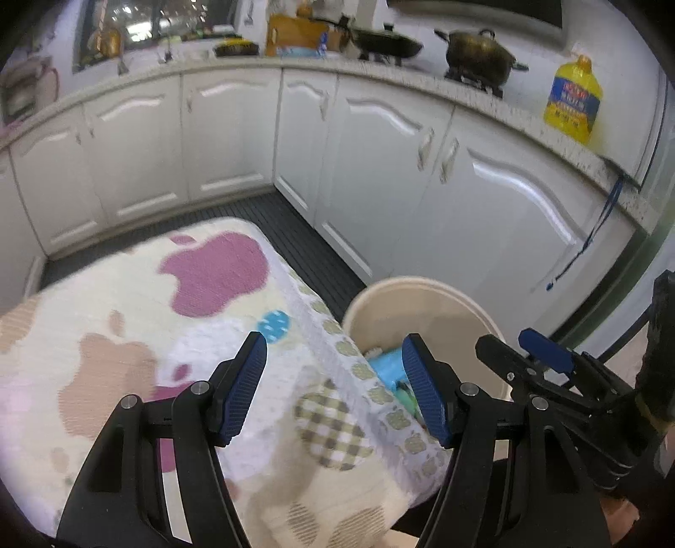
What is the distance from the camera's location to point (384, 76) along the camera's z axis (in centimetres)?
50.7

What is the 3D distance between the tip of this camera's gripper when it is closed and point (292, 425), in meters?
0.09

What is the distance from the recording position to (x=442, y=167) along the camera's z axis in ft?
1.69

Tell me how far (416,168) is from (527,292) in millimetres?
388

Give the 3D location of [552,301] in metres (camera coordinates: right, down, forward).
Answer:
(0.432, 0.051, 0.379)

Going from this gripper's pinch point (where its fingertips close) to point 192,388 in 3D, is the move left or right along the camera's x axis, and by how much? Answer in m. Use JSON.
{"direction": "left", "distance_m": 0.047}

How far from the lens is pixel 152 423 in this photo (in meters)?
0.06

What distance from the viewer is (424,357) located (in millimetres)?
98

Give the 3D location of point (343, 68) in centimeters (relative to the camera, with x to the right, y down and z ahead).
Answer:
(2.7, -63.0, 60.3)

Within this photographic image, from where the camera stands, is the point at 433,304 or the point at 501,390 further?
the point at 433,304

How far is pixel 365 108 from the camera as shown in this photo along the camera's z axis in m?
0.63

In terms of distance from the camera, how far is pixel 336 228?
96.1 cm

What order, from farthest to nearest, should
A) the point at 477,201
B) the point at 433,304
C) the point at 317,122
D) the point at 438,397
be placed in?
the point at 317,122, the point at 477,201, the point at 433,304, the point at 438,397

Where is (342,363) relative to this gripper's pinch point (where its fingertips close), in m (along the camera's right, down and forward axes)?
(0.007, 0.040, 0.082)

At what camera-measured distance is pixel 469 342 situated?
39.5 cm

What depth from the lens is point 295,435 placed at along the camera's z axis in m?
0.16

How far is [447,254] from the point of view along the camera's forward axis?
58.8 centimetres

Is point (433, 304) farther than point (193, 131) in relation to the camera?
No

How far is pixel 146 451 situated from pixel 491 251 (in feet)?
1.94

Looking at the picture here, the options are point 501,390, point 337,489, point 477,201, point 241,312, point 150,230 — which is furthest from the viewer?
point 150,230

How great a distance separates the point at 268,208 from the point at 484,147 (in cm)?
105.4

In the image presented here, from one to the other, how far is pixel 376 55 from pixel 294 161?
608mm

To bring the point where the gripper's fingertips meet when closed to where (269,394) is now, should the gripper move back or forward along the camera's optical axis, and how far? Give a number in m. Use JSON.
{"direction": "forward", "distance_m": 0.053}

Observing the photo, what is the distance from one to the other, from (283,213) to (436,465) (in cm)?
121.2

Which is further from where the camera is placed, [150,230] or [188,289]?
[150,230]

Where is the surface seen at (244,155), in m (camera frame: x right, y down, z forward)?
(-0.448, -0.595, 1.137)

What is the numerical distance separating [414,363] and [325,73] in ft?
3.12
